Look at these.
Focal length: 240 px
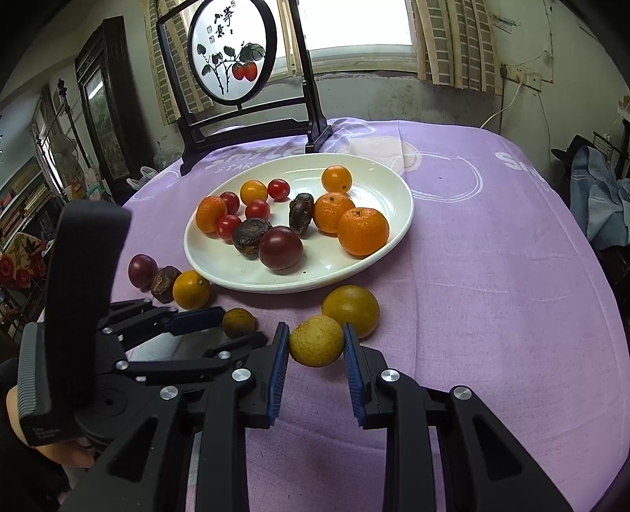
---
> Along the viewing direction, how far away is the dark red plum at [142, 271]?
23.4 centimeters.
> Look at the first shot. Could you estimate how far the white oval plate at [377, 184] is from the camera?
28.4 centimeters.
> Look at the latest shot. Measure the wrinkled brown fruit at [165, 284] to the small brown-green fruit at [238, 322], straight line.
11.4 centimeters.
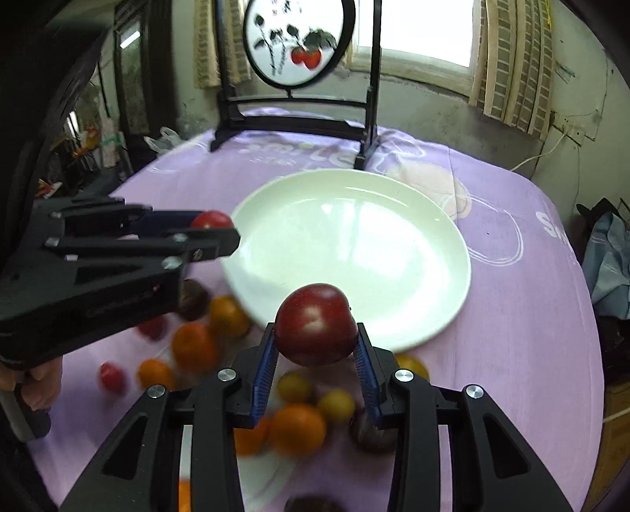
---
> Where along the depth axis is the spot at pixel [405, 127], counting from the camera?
87.2 centimeters.
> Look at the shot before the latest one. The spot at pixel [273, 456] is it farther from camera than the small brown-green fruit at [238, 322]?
Nope.
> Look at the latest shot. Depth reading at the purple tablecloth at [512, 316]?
19.5 centimeters.
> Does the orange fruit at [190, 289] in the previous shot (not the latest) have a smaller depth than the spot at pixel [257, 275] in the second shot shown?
Yep.
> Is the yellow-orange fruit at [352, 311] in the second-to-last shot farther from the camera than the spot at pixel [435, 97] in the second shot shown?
Nope.
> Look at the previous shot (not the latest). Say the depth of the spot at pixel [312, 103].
38.7 centimeters.
